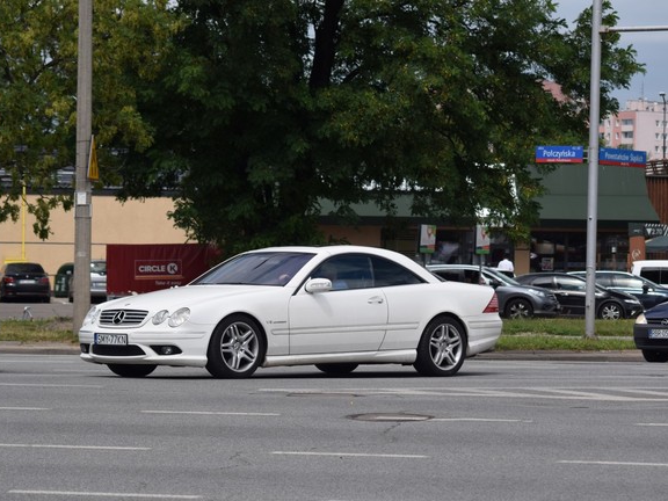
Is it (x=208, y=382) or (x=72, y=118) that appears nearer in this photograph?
(x=208, y=382)

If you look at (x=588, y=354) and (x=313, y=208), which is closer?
(x=588, y=354)

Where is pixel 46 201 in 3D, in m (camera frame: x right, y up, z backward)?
(-6.64, 1.14, -36.30)

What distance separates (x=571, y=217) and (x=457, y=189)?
30477 mm

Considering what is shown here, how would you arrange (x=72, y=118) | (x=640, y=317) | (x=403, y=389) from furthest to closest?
(x=72, y=118)
(x=640, y=317)
(x=403, y=389)

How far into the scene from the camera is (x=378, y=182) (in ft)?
114

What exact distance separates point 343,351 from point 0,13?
50.1 ft

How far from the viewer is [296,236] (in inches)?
1313

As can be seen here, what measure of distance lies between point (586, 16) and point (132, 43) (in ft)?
38.3

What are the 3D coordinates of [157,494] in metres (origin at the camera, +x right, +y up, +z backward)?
(-0.98, -1.35, -8.68)

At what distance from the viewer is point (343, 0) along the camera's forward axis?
33000 mm

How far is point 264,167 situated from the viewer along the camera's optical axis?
104 feet

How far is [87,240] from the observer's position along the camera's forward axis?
26.4 m

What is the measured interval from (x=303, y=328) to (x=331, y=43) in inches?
677

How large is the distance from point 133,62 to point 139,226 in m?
35.1

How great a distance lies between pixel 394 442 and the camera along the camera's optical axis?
11163 mm

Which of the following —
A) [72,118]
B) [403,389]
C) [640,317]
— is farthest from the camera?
[72,118]

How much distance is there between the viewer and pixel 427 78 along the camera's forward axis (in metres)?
30.6

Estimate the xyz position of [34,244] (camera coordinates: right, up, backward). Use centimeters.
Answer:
(-1275, 27, -6678)

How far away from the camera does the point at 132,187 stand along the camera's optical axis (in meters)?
34.5

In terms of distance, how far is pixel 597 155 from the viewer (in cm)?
2860

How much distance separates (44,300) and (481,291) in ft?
133
